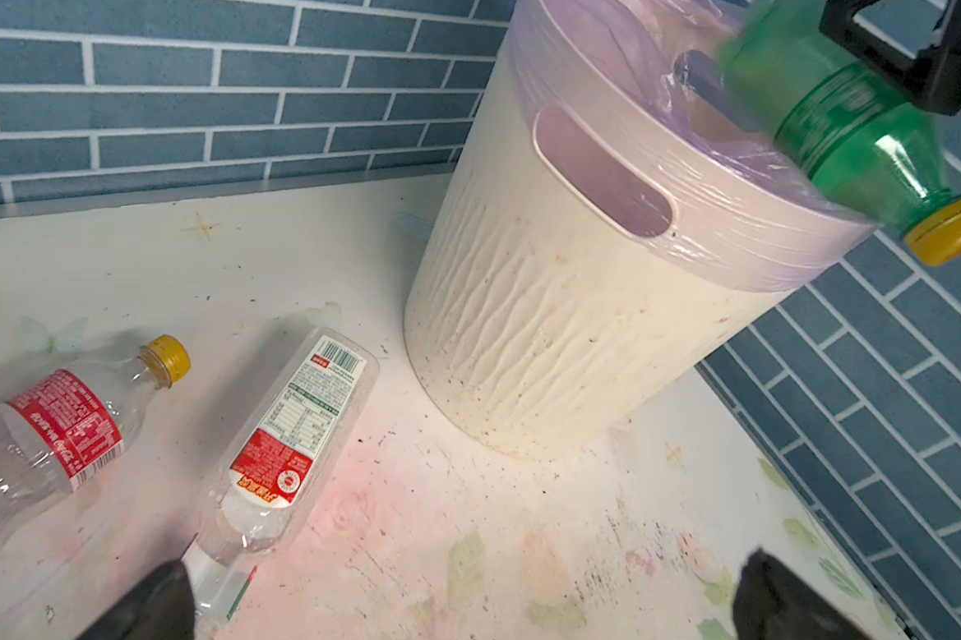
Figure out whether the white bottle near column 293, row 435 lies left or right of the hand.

Left

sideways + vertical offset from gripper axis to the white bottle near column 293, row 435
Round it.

Left: 11 cm; down: 17 cm

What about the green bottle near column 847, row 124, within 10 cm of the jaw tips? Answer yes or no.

No

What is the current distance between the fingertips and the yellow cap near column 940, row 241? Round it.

About 25 cm

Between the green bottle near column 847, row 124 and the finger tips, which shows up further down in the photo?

The finger tips

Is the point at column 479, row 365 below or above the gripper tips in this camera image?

Above

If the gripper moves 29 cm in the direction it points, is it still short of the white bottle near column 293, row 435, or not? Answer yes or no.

No

